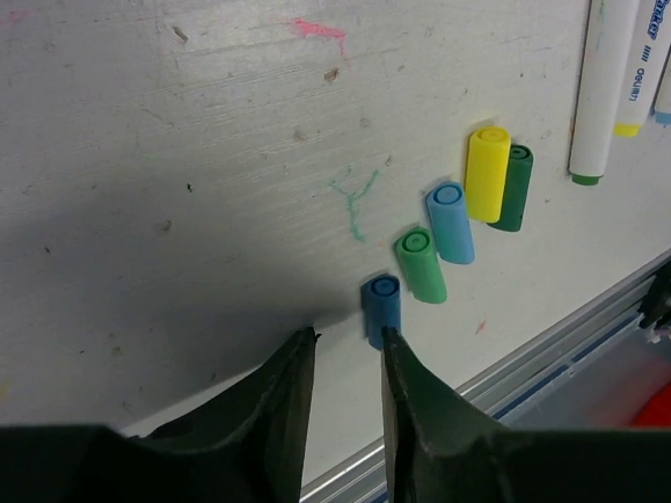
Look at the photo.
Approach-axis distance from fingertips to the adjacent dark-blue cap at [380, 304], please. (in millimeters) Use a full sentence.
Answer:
Along where the gripper points, the separation between its tips and the adjacent dark-blue cap at [380, 304] is 7 mm.
